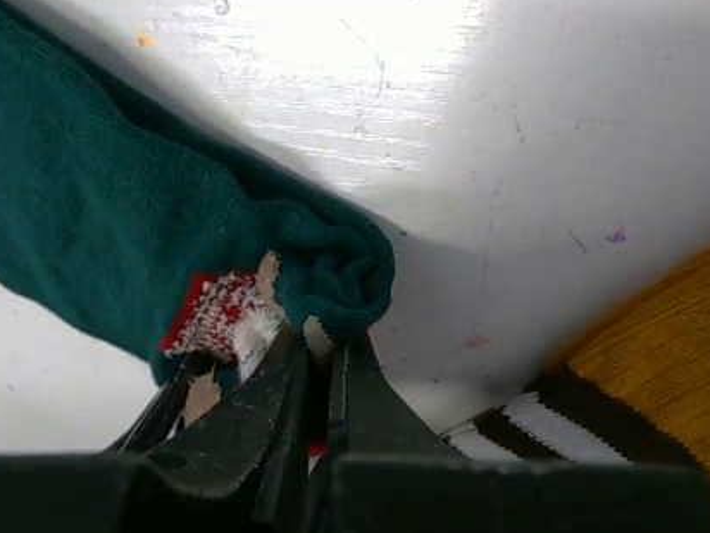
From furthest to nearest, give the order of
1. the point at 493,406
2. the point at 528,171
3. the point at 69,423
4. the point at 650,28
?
the point at 69,423, the point at 493,406, the point at 528,171, the point at 650,28

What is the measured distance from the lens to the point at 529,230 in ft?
0.409

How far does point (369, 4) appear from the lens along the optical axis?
0.358ft

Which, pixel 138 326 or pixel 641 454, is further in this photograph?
pixel 138 326

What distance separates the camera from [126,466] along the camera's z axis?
3.6 centimetres

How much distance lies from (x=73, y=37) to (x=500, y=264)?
0.325 ft

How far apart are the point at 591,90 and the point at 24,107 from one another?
0.116 m

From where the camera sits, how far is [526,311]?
13.7 centimetres

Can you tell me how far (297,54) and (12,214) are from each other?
0.090m

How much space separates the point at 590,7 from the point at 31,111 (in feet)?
0.376

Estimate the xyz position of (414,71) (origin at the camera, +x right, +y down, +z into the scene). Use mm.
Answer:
(10, -33, 114)

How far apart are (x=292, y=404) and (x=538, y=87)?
62 millimetres

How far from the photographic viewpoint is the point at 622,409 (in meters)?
0.134

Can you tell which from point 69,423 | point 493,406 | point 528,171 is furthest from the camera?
point 69,423

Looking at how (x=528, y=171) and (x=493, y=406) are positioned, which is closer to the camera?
(x=528, y=171)

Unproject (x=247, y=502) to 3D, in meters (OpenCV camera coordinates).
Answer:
(-0.009, 0.019, 0.056)

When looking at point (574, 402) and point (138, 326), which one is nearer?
point (574, 402)

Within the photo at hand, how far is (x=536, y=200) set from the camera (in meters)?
0.120

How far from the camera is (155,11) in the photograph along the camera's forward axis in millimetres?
126

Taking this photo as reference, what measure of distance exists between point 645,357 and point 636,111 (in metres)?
0.047

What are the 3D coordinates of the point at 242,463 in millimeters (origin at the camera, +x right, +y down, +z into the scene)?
(-12, 21, 73)

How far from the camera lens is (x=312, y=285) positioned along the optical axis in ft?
0.442

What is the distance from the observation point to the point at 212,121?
0.138 meters
